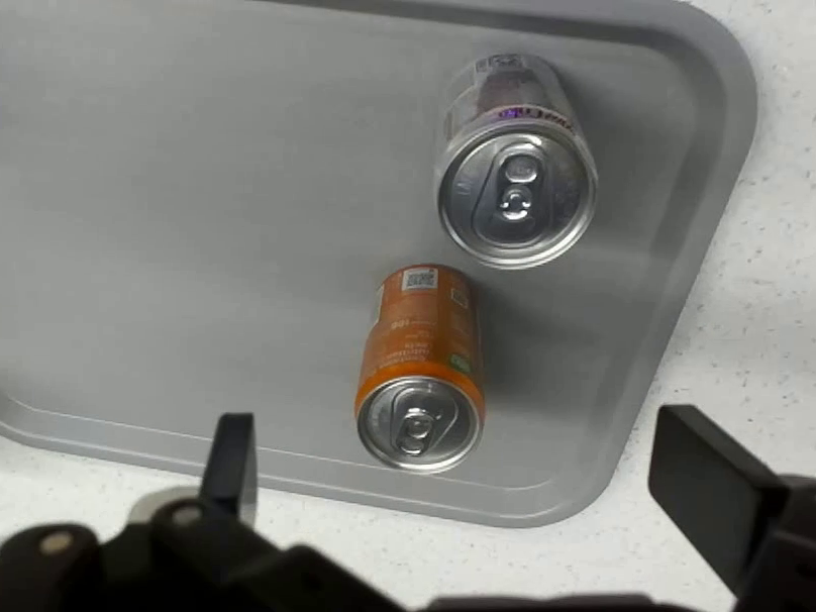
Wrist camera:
Operator: With the silver can near (517, 167) as the destination, does the square code near (419, 278) travel closer to the camera or farther from the camera?
A: closer B: farther
Robot: A
Operator: In image coordinates, must the silver can near (517, 167) move up or down to reach the orange can near (420, 354)?
A: down B: up
Robot: A
Operator: Does the orange can near (420, 354) span more than 1.5 inches in width?
A: No B: Yes
Robot: B
Operator: quick one: in the image, would the square code near (419, 278) go down or up to get to the silver can near (517, 167)?
A: up B: down
Robot: A
